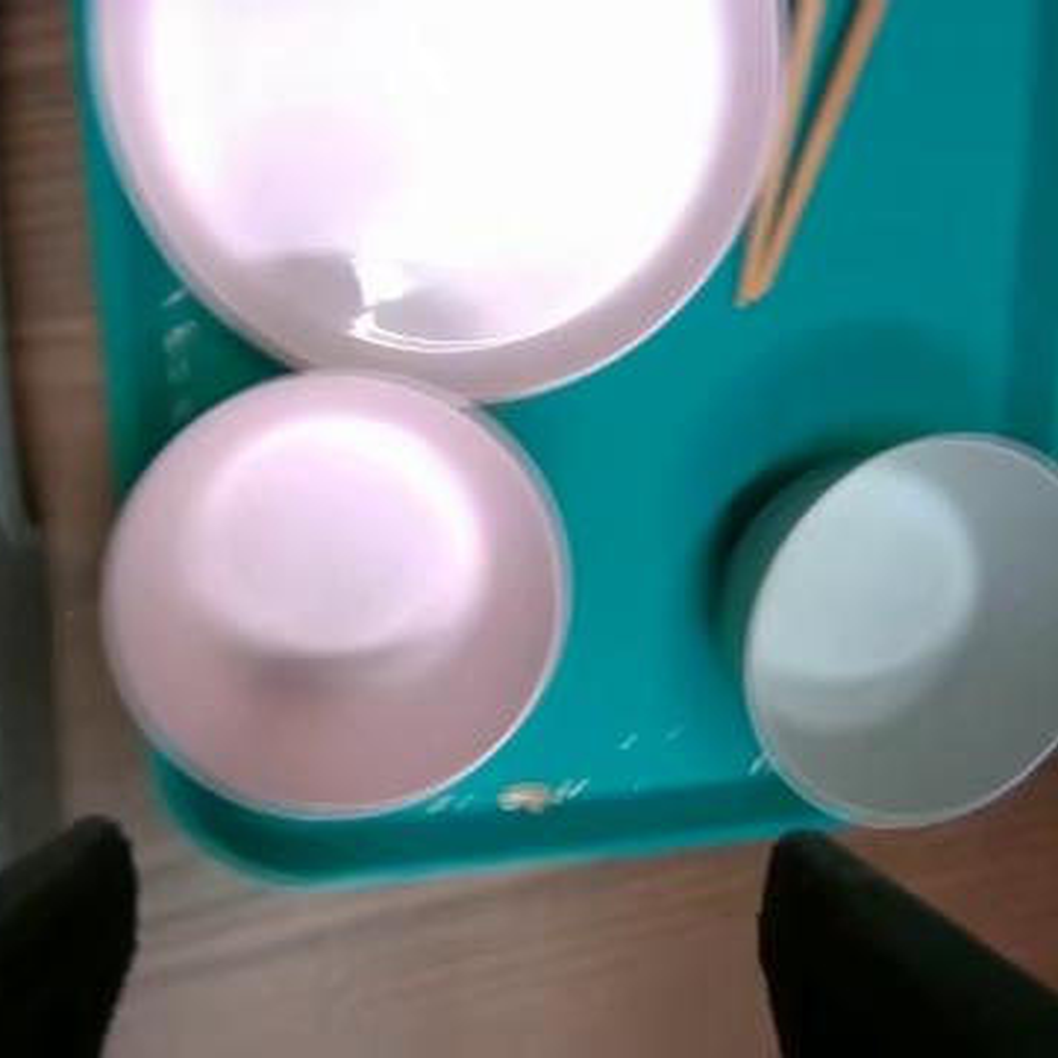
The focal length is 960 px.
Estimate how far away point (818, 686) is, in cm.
33.0
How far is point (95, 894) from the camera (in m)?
0.085
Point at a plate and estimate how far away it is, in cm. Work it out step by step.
Position in the image: (436, 160)
Endpoints: (133, 201), (745, 201)
Apparent size = 745 - 133 = 612 px
Physical size ≈ 16.9 cm
Depth = focal length * physical size / apparent size = 960 * 16.9 / 612 = 26.5 cm
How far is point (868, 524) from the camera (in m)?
0.319
